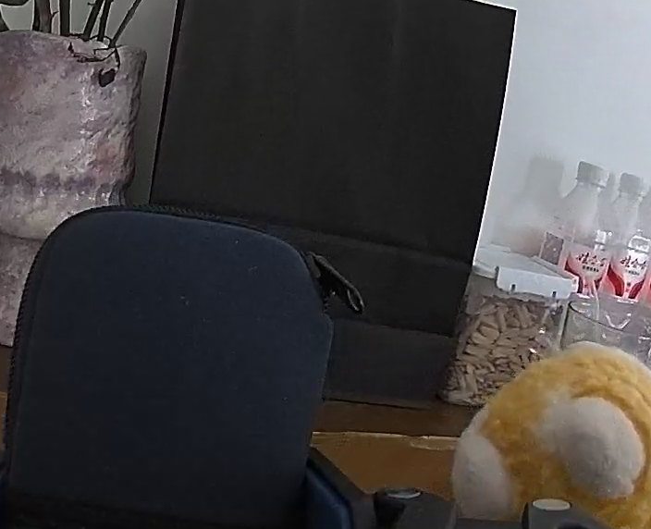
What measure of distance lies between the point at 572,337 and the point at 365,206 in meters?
0.225

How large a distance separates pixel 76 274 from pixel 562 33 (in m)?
0.625

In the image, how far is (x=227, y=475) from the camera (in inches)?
5.04

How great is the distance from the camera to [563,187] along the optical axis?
0.670 metres

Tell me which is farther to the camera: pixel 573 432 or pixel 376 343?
pixel 376 343

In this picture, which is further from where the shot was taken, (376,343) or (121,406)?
(376,343)

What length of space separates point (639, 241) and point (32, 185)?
575 millimetres

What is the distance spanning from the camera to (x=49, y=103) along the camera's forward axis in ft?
1.441

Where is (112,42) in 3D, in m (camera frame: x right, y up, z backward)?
(-0.144, 0.158, -0.451)

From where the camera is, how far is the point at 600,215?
650mm

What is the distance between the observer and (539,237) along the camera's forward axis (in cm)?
66.8

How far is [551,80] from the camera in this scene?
0.643m

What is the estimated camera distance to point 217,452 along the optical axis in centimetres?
12.9

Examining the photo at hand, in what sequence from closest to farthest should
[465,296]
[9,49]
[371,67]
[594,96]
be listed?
[9,49] → [371,67] → [465,296] → [594,96]

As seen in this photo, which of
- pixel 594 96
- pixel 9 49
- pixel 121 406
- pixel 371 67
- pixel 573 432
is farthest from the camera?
pixel 594 96

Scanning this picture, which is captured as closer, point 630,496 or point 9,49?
point 630,496

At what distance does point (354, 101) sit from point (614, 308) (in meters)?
0.338

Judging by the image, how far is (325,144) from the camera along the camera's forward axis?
0.506 m

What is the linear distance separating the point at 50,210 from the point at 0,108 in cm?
8.3

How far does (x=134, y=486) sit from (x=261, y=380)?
1.28 inches

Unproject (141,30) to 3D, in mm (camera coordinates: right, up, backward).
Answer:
(-144, 193, -530)

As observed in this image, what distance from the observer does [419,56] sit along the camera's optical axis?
0.504m

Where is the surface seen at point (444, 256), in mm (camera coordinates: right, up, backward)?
(93, 6, -532)
